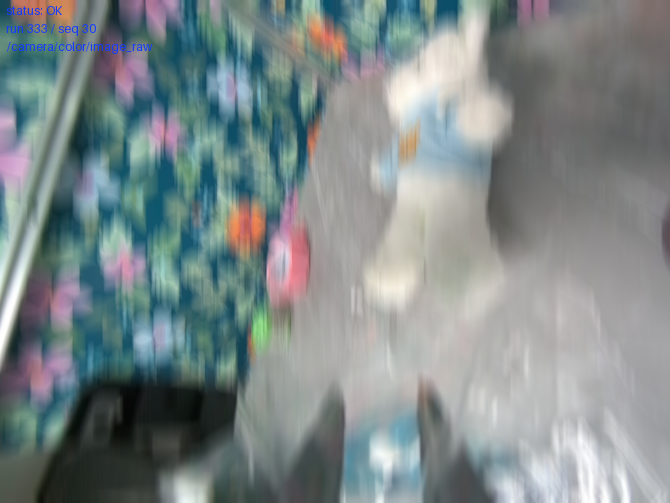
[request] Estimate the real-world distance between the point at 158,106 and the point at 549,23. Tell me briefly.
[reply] Measured in 3D, the distance from the point at 158,106 to the point at 549,23 is 0.634 m.
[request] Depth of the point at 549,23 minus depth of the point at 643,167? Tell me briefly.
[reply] With the point at 643,167 set to zero depth, the point at 549,23 sits at 0.085 m.
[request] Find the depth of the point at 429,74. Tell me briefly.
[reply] Looking through the camera, the point at 429,74 is about 0.286 m away.
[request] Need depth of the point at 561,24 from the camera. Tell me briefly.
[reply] Measured from the camera, the point at 561,24 is 0.281 m away.
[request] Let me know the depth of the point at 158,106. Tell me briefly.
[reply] Along the camera's viewing axis, the point at 158,106 is 0.565 m out.
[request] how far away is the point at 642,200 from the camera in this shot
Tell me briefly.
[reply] The range from the camera to the point at 642,200 is 0.204 m.
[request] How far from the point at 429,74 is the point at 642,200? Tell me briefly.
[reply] Going straight from the point at 642,200 to the point at 429,74 covers 0.226 m.
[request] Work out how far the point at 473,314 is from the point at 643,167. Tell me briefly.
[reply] The distance of the point at 473,314 from the point at 643,167 is about 0.198 m.
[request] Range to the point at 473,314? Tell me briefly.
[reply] The distance from the camera to the point at 473,314 is 0.302 m.
